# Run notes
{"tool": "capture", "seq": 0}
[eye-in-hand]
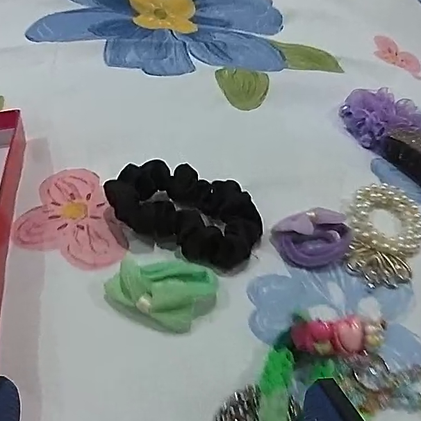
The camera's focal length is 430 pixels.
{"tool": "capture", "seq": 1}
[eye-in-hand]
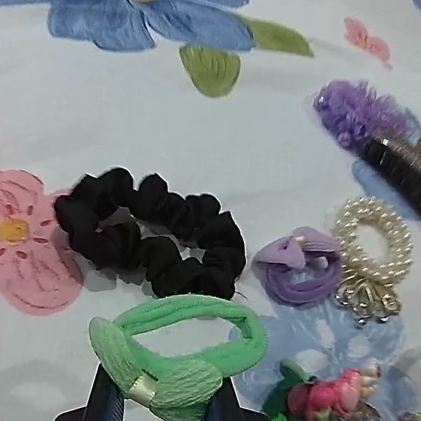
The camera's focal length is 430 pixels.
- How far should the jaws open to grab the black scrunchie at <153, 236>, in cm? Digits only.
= 4.9
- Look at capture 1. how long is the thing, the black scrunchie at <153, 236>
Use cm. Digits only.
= 9.2
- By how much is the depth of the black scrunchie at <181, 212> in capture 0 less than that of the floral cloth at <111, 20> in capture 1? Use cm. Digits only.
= 6.6
